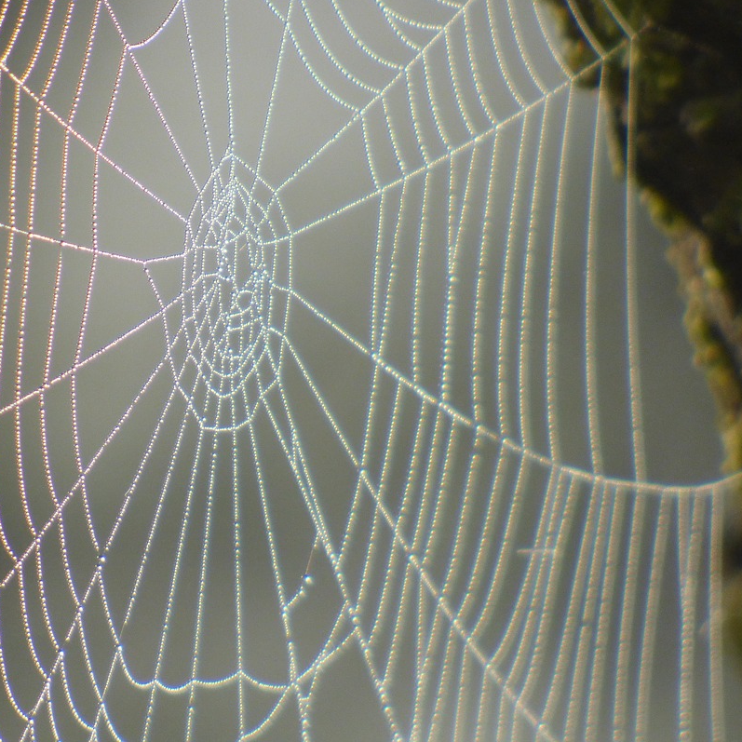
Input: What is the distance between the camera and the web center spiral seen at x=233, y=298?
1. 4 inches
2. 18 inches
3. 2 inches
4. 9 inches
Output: 4. 9 inches
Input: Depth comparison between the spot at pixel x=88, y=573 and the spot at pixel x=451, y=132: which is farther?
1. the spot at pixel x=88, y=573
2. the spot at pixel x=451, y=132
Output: 2. the spot at pixel x=451, y=132
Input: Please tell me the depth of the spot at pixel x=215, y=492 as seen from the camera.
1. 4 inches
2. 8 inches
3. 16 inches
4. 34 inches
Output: 2. 8 inches
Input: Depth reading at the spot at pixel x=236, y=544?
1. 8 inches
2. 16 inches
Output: 1. 8 inches
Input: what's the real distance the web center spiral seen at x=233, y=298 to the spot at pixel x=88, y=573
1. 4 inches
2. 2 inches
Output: 2. 2 inches
